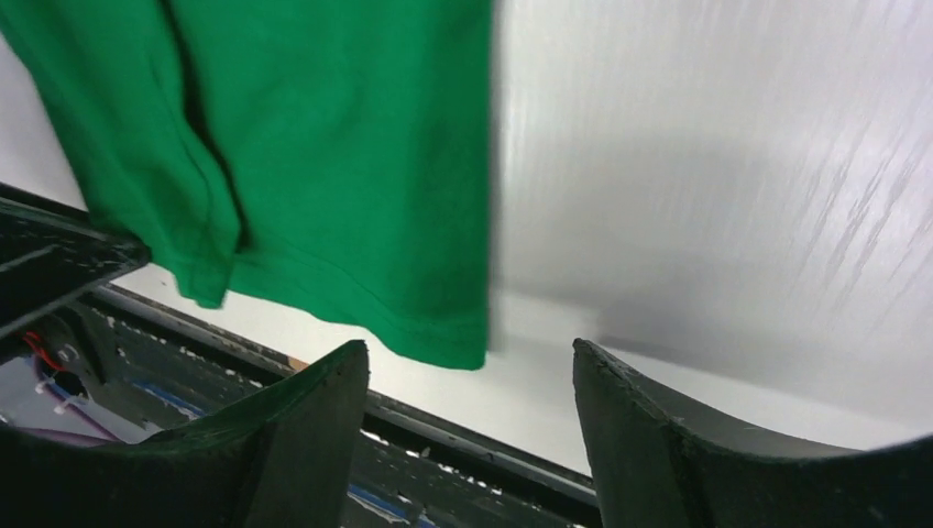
### For this image, determine the depth of the green cloth @ (447, 341).
17.6 cm

### For this frame, decide whether the end effector is aligned with the green cloth @ (447, 341) to within 5 cm. Write 1 for yes and 0 for no.
1

